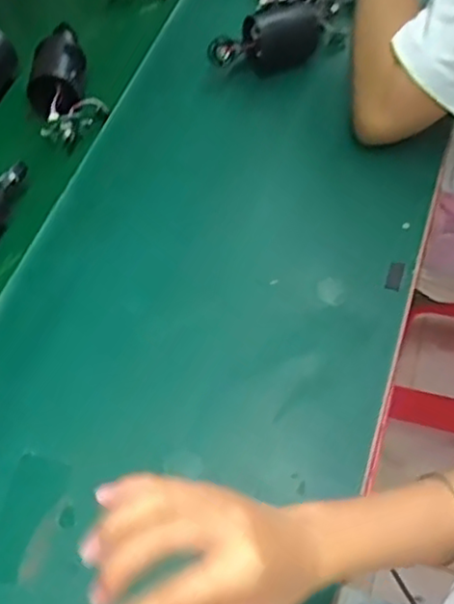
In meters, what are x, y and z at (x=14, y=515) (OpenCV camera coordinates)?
(-0.159, 0.160, 0.472)

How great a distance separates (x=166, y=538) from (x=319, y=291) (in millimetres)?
361

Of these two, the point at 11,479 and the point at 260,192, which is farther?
the point at 260,192

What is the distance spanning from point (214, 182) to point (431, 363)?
91.5cm

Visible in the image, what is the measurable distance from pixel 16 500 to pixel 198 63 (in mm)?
532

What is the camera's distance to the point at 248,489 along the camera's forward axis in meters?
0.497

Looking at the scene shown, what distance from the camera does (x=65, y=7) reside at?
1.494 metres

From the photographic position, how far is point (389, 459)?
130.4cm

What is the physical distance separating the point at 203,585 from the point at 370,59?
1.808ft

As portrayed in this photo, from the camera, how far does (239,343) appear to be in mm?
582

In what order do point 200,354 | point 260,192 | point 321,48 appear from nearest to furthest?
point 200,354 < point 260,192 < point 321,48

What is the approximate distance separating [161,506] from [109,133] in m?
0.511

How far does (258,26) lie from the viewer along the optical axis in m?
0.775

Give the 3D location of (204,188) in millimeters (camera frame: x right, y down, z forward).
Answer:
(-26, -119, 751)

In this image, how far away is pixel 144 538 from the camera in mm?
287

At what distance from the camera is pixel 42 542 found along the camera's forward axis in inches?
18.46

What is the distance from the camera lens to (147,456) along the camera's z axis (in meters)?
0.506

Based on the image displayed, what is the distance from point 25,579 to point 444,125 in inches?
21.97

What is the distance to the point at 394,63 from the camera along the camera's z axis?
0.665 meters

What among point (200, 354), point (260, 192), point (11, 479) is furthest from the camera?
point (260, 192)

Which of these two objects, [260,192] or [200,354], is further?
[260,192]

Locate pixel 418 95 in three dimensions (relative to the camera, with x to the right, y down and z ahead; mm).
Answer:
(177, -188, 671)

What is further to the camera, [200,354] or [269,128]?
[269,128]
